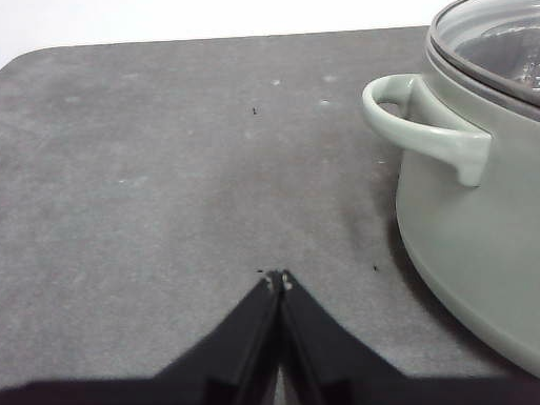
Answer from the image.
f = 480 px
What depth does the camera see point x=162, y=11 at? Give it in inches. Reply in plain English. The depth of point x=162, y=11 is 28.1 in.
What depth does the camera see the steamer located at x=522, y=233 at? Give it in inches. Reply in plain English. The depth of the steamer located at x=522, y=233 is 7.6 in.
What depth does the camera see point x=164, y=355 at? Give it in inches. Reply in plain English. The depth of point x=164, y=355 is 10.2 in.
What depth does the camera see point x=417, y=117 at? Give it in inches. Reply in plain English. The depth of point x=417, y=117 is 8.9 in.
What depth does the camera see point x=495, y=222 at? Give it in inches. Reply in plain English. The depth of point x=495, y=222 is 8.0 in.
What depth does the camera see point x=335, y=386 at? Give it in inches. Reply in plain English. The depth of point x=335, y=386 is 2.6 in.
